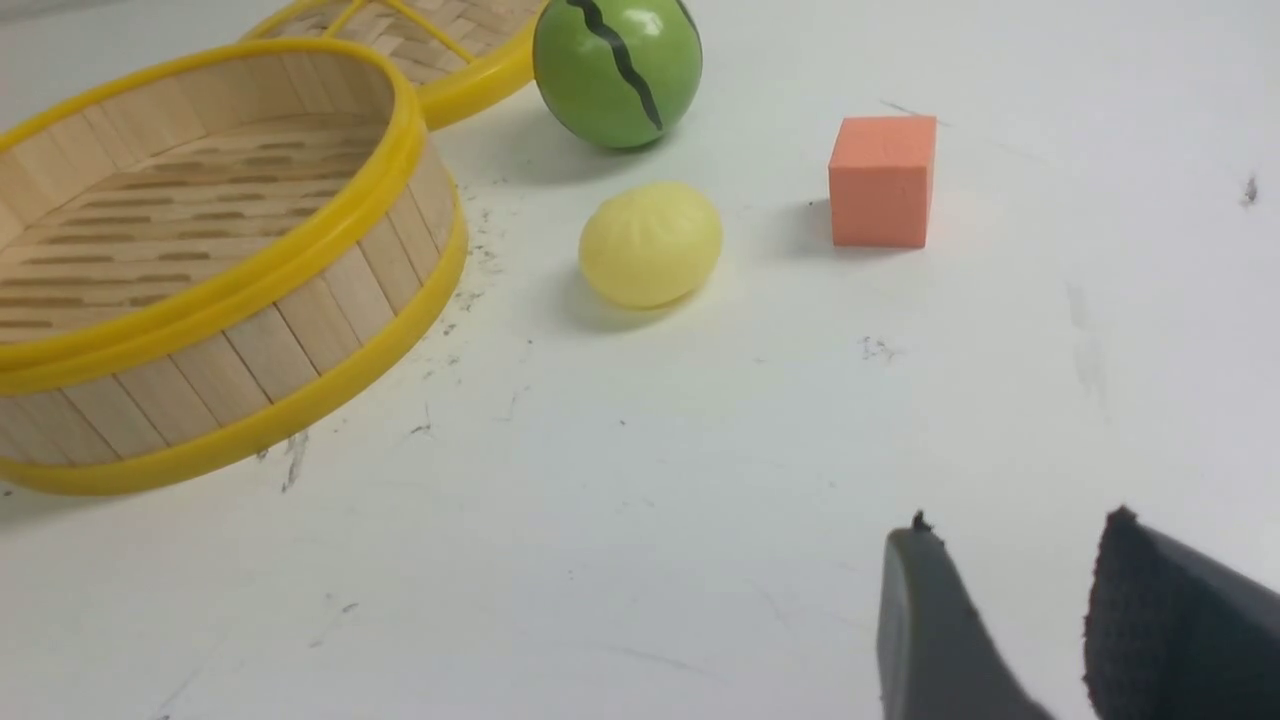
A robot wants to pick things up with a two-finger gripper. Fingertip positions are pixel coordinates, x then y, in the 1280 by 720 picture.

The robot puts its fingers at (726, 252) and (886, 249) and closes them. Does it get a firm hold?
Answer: No

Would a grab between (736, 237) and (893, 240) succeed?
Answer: No

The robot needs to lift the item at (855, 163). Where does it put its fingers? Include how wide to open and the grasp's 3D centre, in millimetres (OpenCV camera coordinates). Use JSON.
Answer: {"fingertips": [[808, 211], [970, 211]], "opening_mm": 57, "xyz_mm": [82, -59, 327]}

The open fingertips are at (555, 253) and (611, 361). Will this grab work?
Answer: No

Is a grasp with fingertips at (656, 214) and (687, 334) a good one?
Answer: Yes

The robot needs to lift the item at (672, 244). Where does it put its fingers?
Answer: [[570, 306], [749, 243]]

